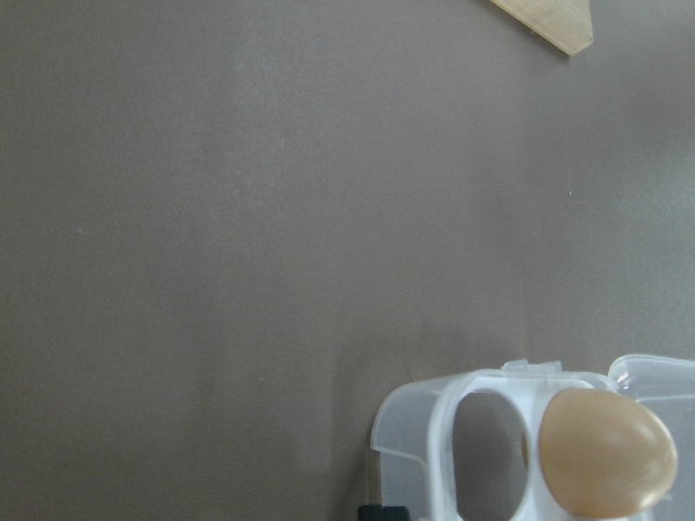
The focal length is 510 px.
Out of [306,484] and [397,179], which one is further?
[397,179]

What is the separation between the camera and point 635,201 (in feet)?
1.077

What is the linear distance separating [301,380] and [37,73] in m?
0.121

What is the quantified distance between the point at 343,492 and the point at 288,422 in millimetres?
30

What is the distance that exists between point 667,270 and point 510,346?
0.565 ft

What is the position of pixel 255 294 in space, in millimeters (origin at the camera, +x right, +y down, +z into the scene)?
(-30, 10, 165)

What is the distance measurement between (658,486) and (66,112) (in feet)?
0.715

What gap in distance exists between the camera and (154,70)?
6.49 inches

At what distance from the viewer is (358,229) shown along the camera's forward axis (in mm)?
195

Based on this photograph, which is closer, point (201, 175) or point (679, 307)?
point (201, 175)

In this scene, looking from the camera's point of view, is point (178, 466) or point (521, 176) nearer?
point (178, 466)

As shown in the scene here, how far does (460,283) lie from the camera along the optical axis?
219 mm

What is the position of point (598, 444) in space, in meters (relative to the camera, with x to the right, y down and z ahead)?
(0.082, 0.059, 0.165)

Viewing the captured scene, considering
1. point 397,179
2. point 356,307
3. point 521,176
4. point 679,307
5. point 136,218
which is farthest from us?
point 679,307

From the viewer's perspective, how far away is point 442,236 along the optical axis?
8.65 inches

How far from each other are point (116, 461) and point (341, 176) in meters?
0.123

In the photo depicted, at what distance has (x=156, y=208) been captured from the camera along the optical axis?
15.4cm

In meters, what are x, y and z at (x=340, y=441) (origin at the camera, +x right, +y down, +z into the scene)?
(-0.003, 0.059, 0.168)

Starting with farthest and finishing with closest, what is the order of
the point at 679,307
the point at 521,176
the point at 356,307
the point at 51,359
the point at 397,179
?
the point at 679,307 → the point at 521,176 → the point at 397,179 → the point at 356,307 → the point at 51,359

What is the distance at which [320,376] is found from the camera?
17.0cm

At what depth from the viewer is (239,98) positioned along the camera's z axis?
0.180m

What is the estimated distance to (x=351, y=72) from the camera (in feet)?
0.703

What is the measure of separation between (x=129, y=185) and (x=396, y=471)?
0.122 meters
